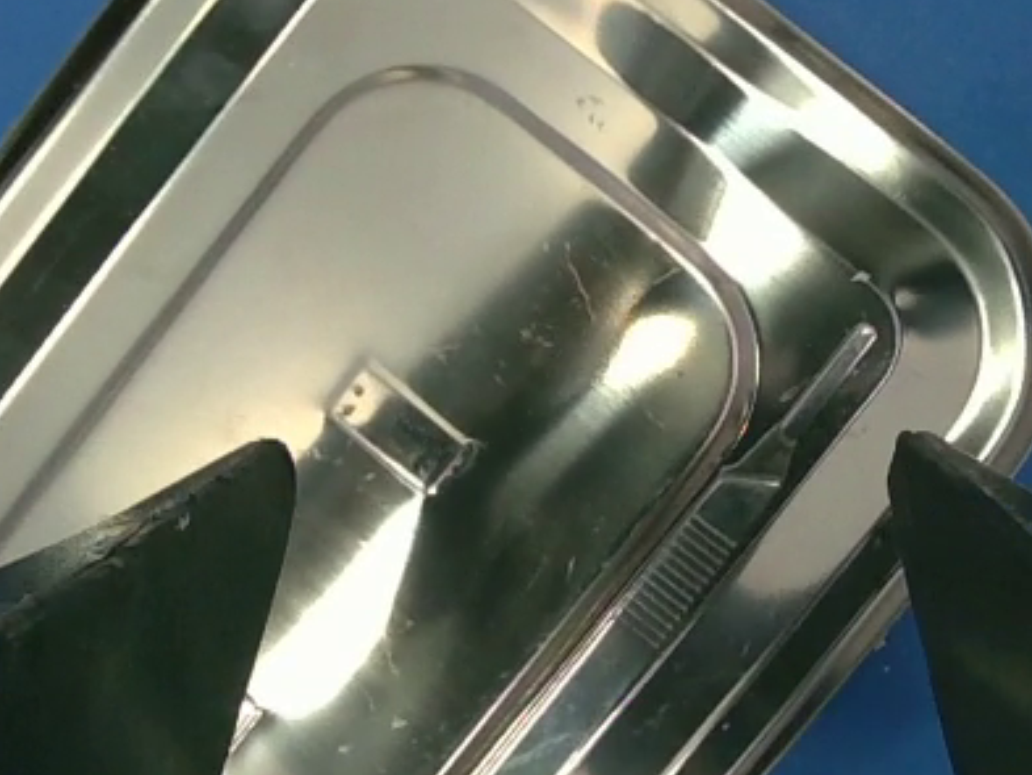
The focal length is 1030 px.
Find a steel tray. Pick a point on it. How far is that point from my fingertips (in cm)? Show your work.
Where the fingertips would meet: pixel (593, 451), depth ~ 14.8 cm
Steel tray: pixel (426, 179), depth ~ 17.6 cm
Ahead = object depth - fingertip depth = 17.6 - 14.8 = 2.8 cm
Right of the fingertips ~ -3.0 cm
Down from the fingertips ~ -4.2 cm
Total distance = sqrt(ahead**2 + right**2 + down**2) = sqrt(2.8**2 + (-3.0)**2 + (-4.2)**2) = 5.9 cm
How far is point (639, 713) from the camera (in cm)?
17.0
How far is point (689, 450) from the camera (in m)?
0.17
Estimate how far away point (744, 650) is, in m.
0.17
